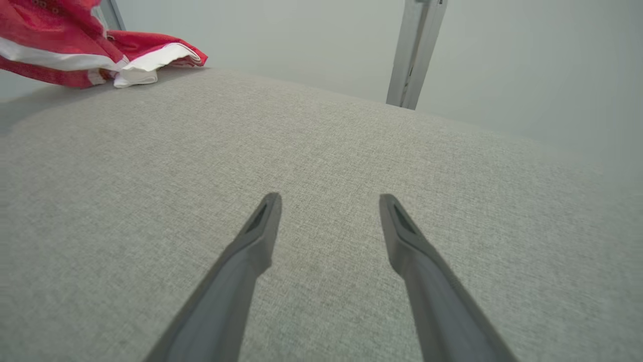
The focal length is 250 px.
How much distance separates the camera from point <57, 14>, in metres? 0.284
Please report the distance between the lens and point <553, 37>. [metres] 0.424
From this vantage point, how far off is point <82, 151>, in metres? 0.221
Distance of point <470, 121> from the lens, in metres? 0.567
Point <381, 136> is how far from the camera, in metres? 0.251
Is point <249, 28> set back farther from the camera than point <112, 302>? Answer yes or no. yes
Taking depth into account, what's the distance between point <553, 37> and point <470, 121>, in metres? 0.203
